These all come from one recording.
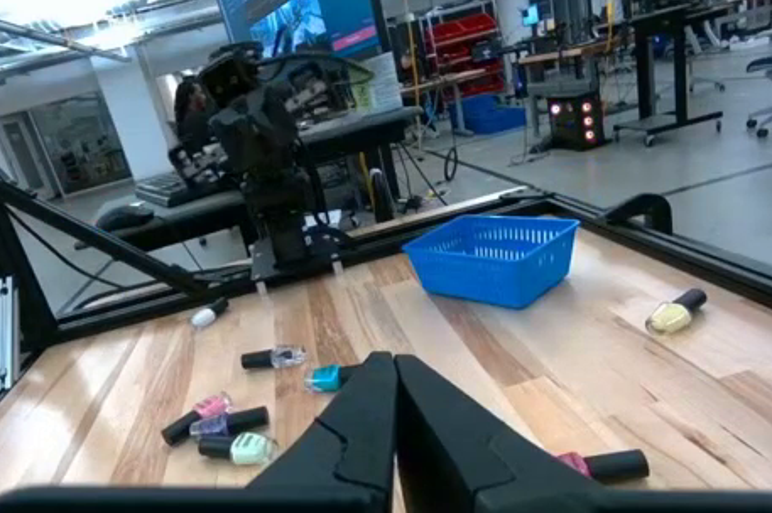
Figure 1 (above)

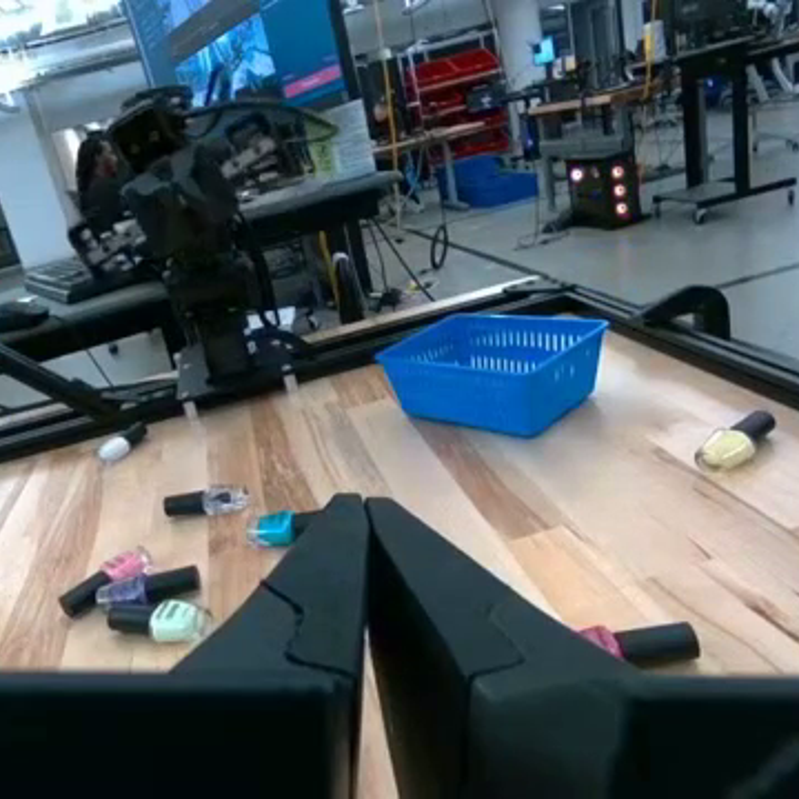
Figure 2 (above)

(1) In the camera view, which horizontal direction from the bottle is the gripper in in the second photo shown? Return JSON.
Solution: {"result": "right"}
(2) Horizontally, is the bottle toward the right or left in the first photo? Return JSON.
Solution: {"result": "left"}
